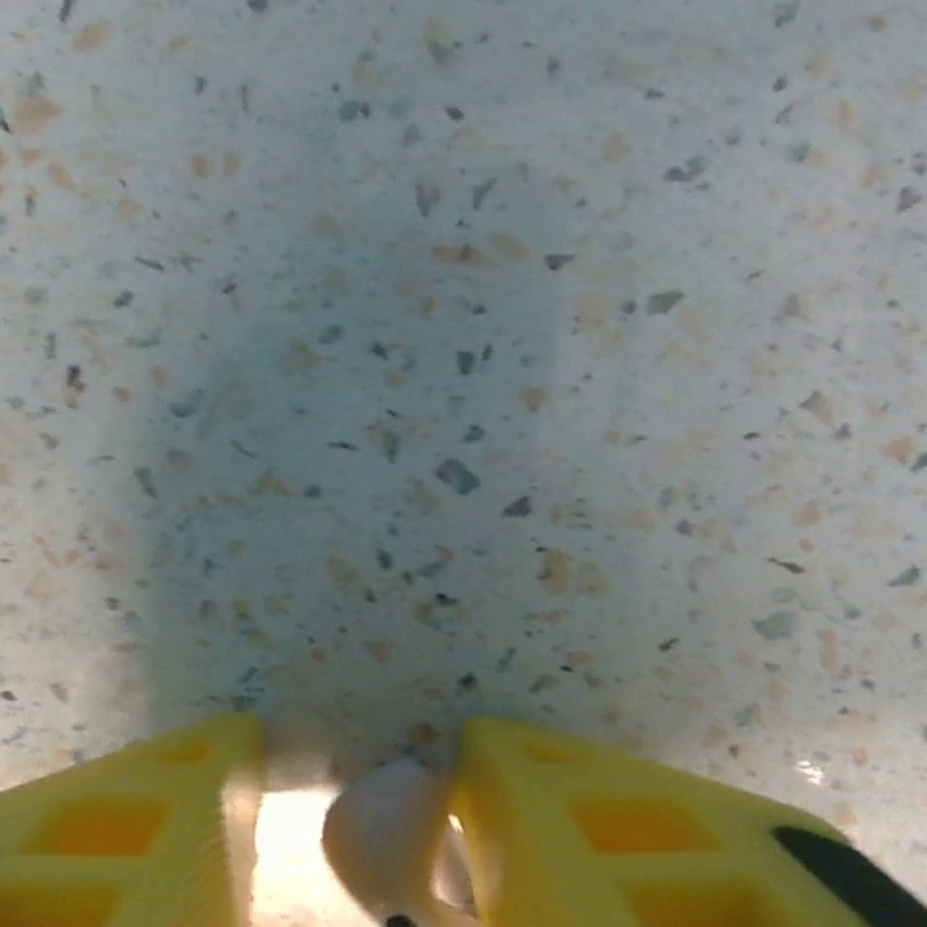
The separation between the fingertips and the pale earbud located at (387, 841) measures 1.0 cm.
